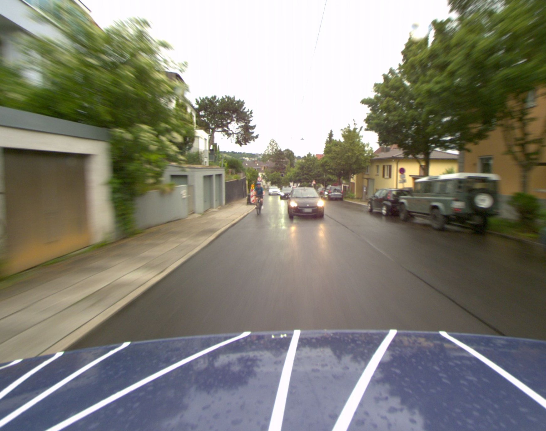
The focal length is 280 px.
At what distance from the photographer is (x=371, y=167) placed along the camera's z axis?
3732 centimetres

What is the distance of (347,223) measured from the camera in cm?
1175

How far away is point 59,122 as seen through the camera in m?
7.11

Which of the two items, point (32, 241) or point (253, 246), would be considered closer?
point (32, 241)

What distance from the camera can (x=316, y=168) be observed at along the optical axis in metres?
57.4

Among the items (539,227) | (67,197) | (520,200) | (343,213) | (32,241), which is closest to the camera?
(32,241)

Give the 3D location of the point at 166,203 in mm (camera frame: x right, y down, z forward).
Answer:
(-3998, -492, 11315)

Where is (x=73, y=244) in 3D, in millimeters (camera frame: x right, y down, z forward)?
(-4328, 588, 6772)

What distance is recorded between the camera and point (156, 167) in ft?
37.3

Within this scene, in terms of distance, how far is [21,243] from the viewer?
5.53 m

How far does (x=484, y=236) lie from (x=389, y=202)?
5.39 meters

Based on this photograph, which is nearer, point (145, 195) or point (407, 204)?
point (145, 195)

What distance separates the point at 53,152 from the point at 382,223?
11157 millimetres

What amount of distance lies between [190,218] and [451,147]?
1343 centimetres

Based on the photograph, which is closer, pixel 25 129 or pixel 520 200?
pixel 25 129

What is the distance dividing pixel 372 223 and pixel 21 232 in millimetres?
11374

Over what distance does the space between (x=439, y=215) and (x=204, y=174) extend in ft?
39.7

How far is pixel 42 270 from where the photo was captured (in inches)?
237

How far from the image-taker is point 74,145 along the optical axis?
6410mm

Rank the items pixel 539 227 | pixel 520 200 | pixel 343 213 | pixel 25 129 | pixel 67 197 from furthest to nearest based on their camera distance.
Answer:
pixel 343 213
pixel 539 227
pixel 520 200
pixel 67 197
pixel 25 129

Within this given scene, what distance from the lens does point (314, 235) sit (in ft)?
29.9

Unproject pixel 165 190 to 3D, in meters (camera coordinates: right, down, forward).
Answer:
(-3.99, -0.98, 11.15)

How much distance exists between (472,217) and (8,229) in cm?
1121
